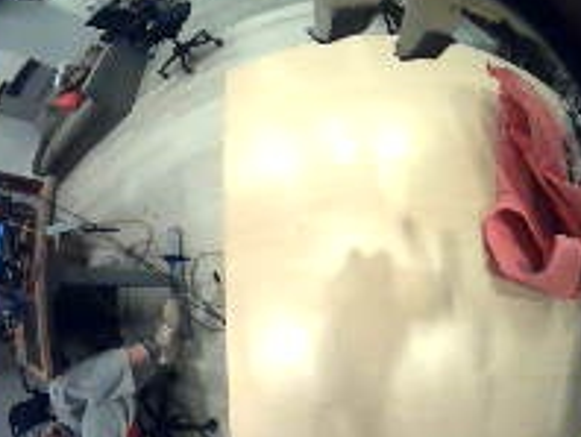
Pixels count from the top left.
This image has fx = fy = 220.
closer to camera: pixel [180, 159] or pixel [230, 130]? Between pixel [180, 159] and pixel [230, 130], the one that comes first in depth is pixel [230, 130].
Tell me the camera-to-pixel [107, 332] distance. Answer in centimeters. Pixel [107, 332] lies at roughly 110.5 centimetres from the camera.
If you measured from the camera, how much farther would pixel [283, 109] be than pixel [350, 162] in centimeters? The camera's distance to pixel [283, 109] is greater than its distance to pixel [350, 162] by 5.5 centimetres.
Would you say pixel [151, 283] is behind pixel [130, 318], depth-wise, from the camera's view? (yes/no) No.
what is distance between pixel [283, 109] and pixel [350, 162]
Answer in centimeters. Measured point to point, pixel [283, 109] and pixel [350, 162] are 13.2 centimetres apart.
